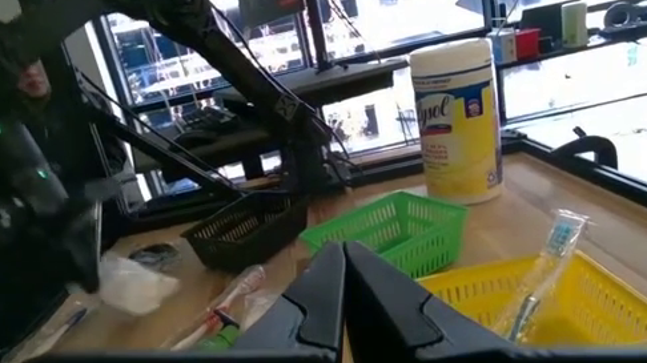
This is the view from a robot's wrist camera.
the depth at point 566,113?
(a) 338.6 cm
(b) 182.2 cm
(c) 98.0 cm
(a) 338.6 cm
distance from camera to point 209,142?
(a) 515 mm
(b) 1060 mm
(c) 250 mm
(b) 1060 mm
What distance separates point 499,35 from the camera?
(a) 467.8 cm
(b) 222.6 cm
(b) 222.6 cm
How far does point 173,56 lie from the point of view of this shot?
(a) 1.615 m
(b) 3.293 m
(b) 3.293 m
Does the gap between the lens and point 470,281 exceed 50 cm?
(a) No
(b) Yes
(a) No
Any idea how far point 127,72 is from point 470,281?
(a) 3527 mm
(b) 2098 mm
(a) 3527 mm
